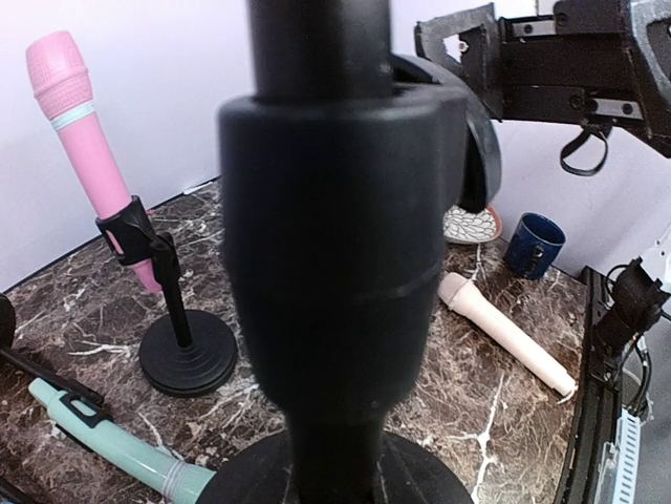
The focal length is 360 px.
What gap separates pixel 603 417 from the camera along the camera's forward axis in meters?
0.348

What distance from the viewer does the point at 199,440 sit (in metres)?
0.299

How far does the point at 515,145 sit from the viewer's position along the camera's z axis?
0.615 metres

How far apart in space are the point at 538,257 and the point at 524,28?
1.473ft

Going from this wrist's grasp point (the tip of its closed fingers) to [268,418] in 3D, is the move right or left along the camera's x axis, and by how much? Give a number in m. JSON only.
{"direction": "left", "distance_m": 0.060}

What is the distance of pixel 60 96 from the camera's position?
0.185m

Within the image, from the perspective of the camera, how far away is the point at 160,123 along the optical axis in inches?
20.94

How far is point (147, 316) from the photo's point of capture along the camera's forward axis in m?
0.400

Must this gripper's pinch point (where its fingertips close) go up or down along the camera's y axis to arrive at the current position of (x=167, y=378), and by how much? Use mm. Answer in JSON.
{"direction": "down", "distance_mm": 73}

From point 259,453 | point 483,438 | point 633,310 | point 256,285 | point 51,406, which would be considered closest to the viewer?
point 256,285

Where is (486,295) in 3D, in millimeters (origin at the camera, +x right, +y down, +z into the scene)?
(246, 65, 514)

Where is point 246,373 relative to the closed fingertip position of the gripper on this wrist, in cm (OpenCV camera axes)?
(-8.9, 7.5, 27.5)

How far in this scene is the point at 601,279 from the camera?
59.2 centimetres

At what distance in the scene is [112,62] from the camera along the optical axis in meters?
0.403

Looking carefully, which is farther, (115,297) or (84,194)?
(84,194)

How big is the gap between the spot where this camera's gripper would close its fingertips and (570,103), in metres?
0.186

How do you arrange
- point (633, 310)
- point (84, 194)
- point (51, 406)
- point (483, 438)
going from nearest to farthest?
point (51, 406) → point (483, 438) → point (633, 310) → point (84, 194)

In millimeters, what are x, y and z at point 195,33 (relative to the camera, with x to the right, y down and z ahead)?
(-218, -364, 493)

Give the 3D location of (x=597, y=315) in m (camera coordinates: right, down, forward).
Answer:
(0.463, 0.107, 0.490)

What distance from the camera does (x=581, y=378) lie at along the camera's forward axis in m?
0.400

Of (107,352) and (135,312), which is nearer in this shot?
(107,352)

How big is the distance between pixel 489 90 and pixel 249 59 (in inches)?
23.07

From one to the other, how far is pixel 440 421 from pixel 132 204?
36.6cm

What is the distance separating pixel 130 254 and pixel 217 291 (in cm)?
19.6

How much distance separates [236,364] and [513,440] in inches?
12.75

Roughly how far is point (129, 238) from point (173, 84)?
0.383m

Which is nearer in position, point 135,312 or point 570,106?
point 570,106
